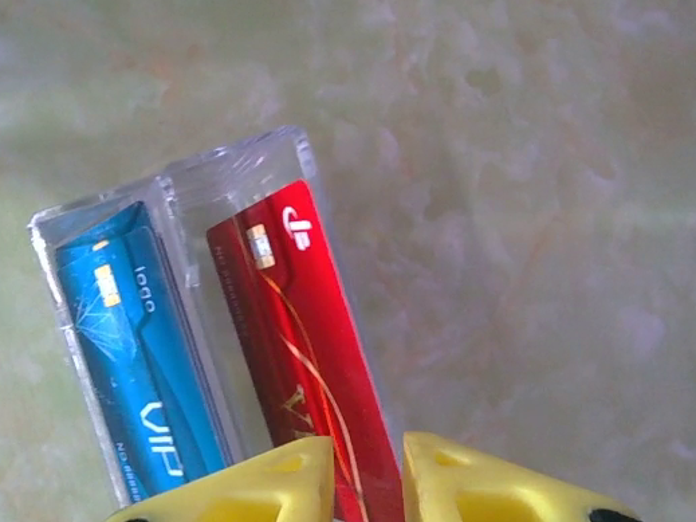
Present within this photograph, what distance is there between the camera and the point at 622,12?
20.1 centimetres

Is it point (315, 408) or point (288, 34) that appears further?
point (288, 34)

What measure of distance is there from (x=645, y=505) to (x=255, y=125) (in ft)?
0.661

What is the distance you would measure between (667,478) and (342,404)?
0.156 meters

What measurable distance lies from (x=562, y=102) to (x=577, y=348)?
9.3cm

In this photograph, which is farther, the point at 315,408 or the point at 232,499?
the point at 315,408

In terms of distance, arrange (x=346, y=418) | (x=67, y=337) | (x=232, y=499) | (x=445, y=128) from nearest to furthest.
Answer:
1. (x=232, y=499)
2. (x=346, y=418)
3. (x=67, y=337)
4. (x=445, y=128)

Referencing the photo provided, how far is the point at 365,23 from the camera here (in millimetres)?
184

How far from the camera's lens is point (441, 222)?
18.7 centimetres

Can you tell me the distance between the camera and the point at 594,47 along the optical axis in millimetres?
198

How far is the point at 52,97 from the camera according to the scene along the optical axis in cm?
16.8

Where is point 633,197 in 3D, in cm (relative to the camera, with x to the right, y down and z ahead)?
(11.1, -2.4, 19.9)

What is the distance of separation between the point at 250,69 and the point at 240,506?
0.479 feet

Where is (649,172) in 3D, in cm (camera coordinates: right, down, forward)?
(11.8, -3.5, 20.0)

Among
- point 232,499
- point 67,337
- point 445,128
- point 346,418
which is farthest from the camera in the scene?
point 445,128

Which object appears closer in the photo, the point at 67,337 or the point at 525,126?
the point at 67,337

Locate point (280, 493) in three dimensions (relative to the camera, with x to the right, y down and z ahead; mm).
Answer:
(-9, 31, 71)

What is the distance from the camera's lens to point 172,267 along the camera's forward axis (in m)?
0.125

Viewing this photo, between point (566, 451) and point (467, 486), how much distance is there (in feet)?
0.469

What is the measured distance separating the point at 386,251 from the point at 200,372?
8.0 centimetres

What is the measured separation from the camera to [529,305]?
0.626 ft

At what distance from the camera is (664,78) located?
203mm

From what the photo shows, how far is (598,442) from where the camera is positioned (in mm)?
193
